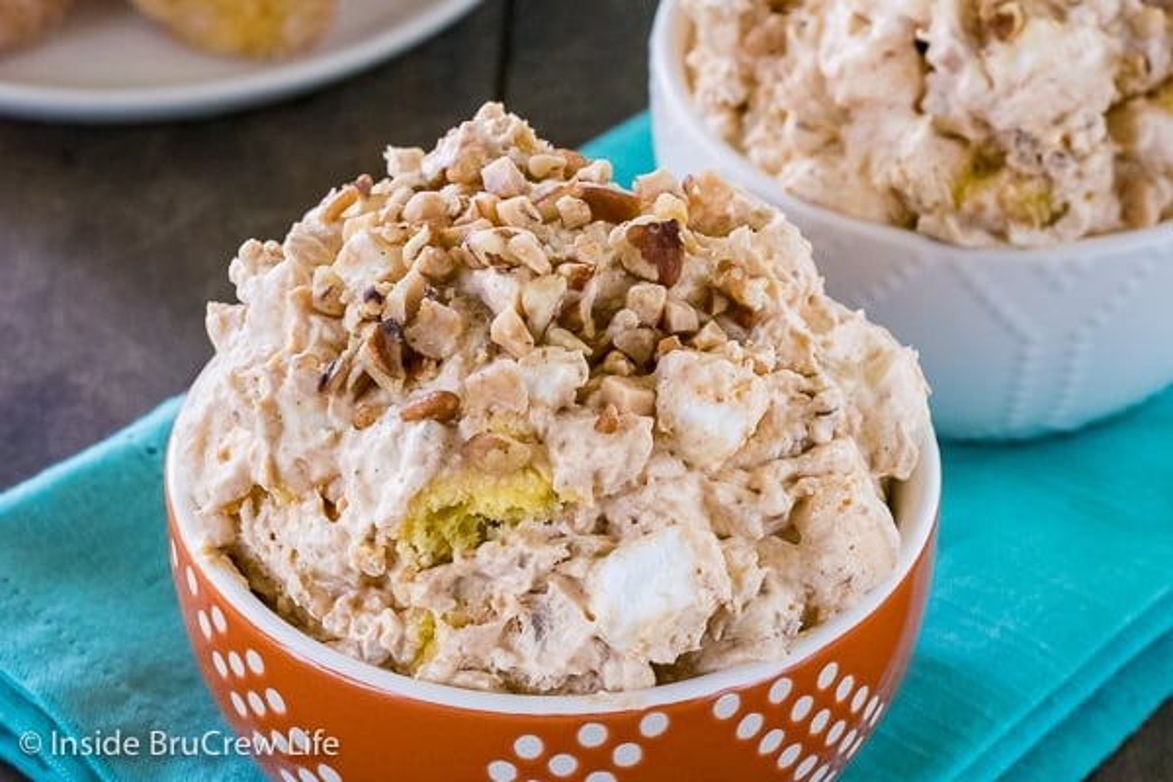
camera depth of the bowl rim at <323, 657>: 39 cm
the whipped dessert at <546, 421> camera distance: 39 cm
camera range gap the spot at <1111, 141> over the spot at <397, 552>: 11 cm
the spot at <388, 458> depth: 39 cm
the spot at <305, 286> observed depth: 41 cm
line length the bowl rim at <323, 657> to the spot at <388, 458>: 3 cm
Euclidean the spot at <305, 286>–the whipped dessert at <546, 421>: 5 cm
